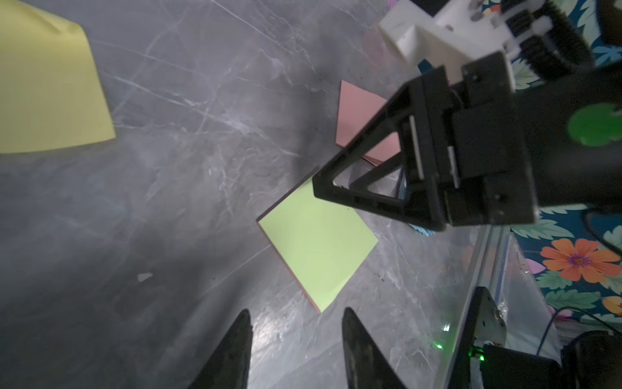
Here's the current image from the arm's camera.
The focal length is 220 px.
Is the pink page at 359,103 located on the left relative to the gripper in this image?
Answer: no
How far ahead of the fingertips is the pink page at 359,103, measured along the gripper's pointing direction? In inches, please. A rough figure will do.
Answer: 8
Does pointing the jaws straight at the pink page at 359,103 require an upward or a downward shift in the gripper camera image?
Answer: up
